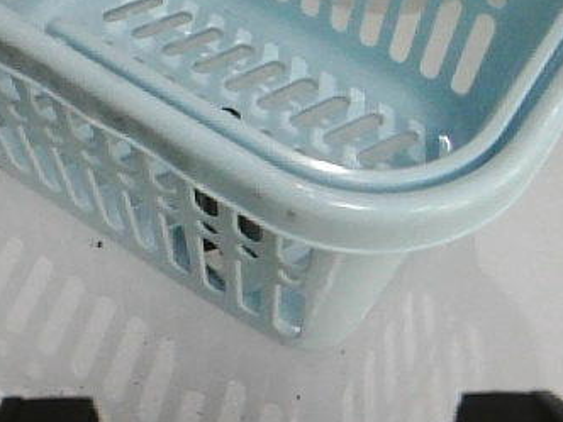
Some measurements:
The estimated depth of point (265, 207) from the camera is 23.0 centimeters.
The estimated depth of point (480, 33) from the camera is 42.8 centimeters.
The estimated depth of point (95, 88) from the camera is 23.9 centimeters.
The estimated depth of point (345, 131) from the camera is 45.9 centimeters.
The estimated depth of point (512, 36) from the camera is 39.6 centimeters.
